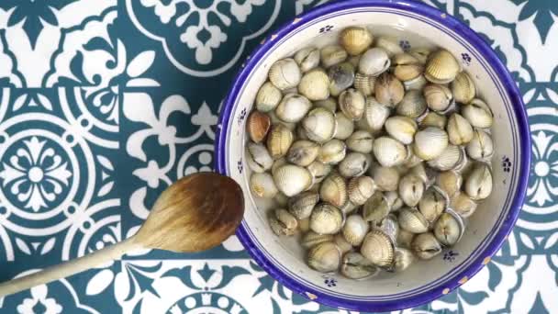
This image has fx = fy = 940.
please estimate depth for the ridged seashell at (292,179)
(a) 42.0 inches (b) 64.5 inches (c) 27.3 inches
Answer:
(c)
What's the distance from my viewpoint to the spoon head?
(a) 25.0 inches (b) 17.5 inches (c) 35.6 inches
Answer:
(a)
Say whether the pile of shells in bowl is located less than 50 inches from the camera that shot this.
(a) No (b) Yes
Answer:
(b)
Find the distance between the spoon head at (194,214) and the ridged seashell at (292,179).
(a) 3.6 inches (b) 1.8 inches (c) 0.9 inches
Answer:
(a)
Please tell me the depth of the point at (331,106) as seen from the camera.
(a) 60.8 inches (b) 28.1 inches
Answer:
(b)
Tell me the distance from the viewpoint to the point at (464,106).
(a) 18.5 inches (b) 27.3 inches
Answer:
(b)
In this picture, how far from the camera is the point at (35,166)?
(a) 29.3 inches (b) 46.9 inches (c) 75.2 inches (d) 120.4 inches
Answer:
(a)
